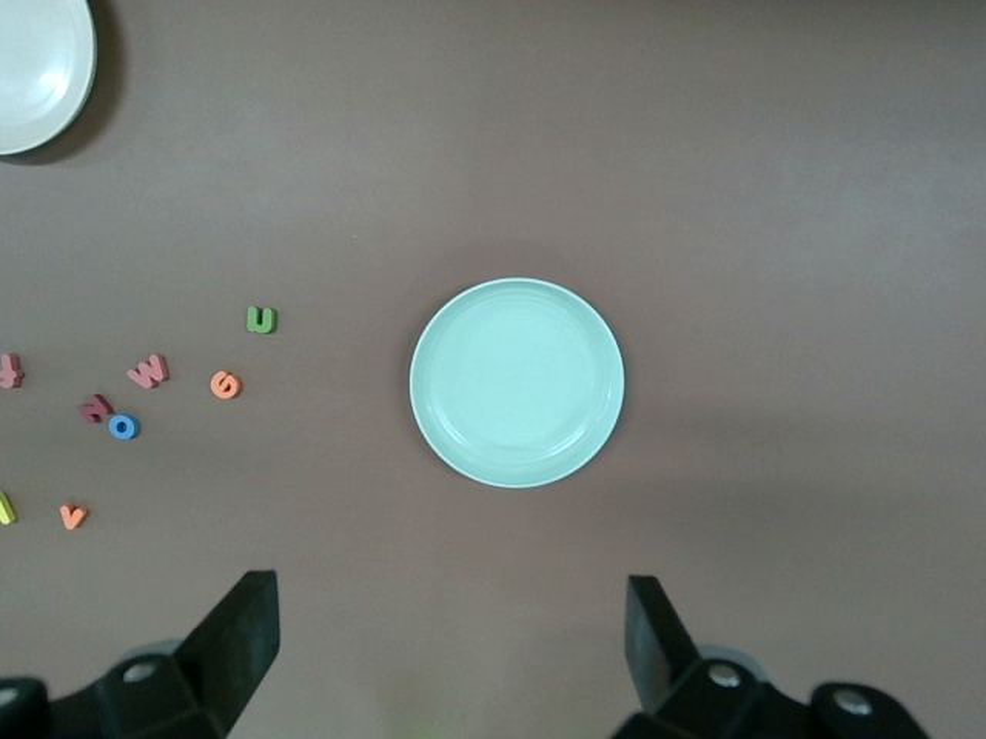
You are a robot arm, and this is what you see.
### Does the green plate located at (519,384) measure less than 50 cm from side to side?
yes

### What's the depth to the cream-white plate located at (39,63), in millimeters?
Around 518 mm.

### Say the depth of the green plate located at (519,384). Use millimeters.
I'd say 571 mm.

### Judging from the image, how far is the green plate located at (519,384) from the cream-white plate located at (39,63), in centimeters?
About 51.0 cm, straight-line.

